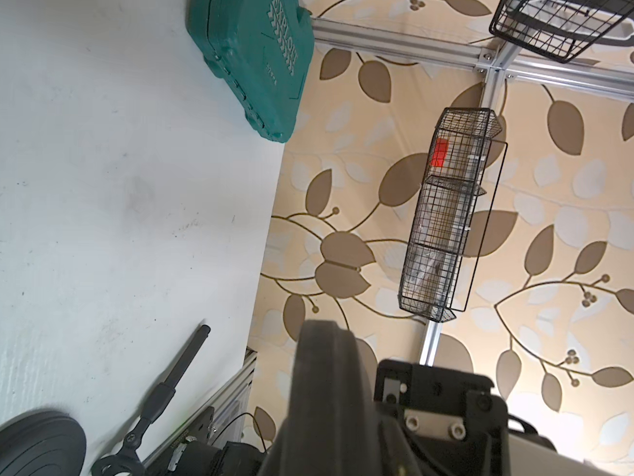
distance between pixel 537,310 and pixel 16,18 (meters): 0.865
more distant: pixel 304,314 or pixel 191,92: pixel 304,314
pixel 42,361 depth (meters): 0.279
